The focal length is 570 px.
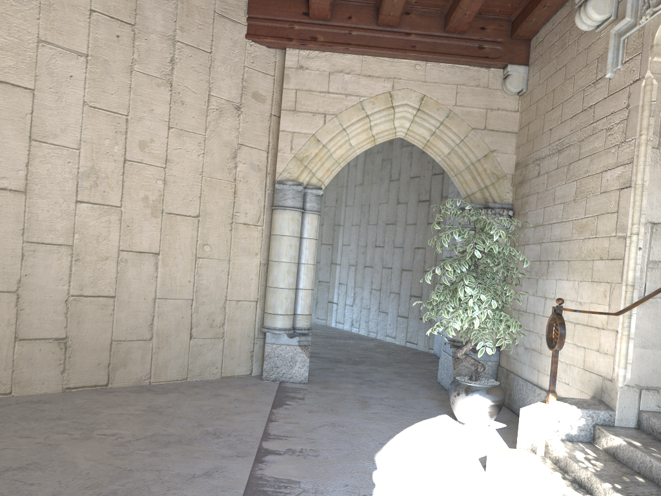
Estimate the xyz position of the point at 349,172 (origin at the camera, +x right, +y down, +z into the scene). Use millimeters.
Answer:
(329, -1758, 9870)

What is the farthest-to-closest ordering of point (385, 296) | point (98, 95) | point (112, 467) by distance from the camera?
1. point (385, 296)
2. point (98, 95)
3. point (112, 467)

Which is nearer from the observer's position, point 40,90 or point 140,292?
point 40,90

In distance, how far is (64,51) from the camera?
3.92 m

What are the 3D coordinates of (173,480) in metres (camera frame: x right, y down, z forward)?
(-0.73, 0.95, 2.66)

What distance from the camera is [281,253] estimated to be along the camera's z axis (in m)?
5.01

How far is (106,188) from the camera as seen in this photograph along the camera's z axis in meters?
4.18

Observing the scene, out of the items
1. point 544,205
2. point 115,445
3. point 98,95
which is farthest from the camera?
point 544,205

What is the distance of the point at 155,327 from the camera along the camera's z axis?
14.8 ft

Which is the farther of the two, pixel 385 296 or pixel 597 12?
pixel 385 296

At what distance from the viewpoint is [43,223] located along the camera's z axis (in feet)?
12.8

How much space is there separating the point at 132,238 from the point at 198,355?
1130 millimetres

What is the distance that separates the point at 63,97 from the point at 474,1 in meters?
3.09

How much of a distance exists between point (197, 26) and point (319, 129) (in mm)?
1288

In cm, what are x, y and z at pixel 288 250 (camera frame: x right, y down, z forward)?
(-37, -21, 502)

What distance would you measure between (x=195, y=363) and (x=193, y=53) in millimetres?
2524

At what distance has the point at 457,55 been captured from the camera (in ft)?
16.3

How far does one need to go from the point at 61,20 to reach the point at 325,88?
7.02ft

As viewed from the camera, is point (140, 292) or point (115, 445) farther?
point (140, 292)

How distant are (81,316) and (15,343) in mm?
451

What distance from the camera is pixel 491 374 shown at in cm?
509

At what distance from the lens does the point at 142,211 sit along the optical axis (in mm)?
4382

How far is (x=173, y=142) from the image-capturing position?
4.52 m
